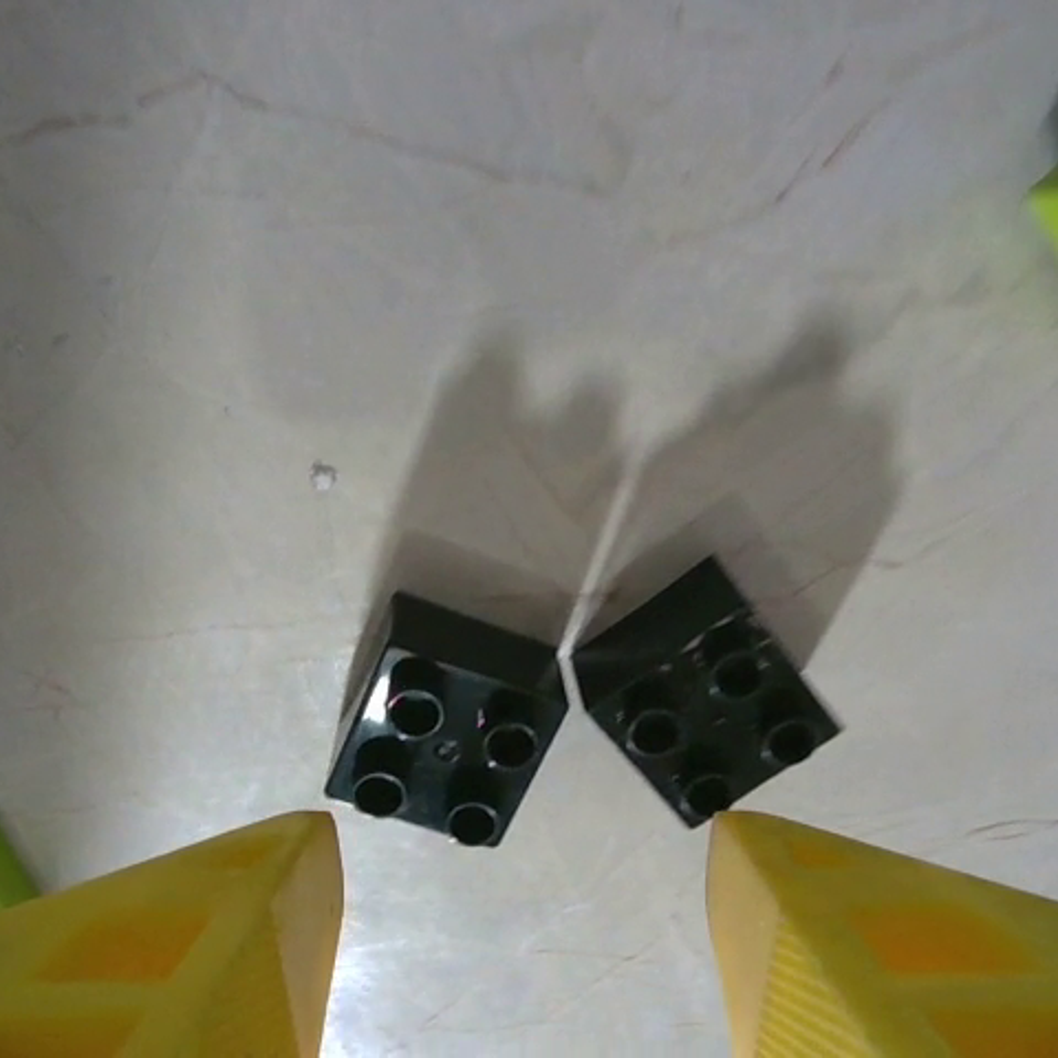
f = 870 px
Sliding the black lego cube at (688, 682) straight sideways out of the frame, which way is the shorter trip, right or left?
Right
If I push the black lego cube at (688, 682) from its left side, will it move away from the centre or toward the centre of the photo?
Away from the centre
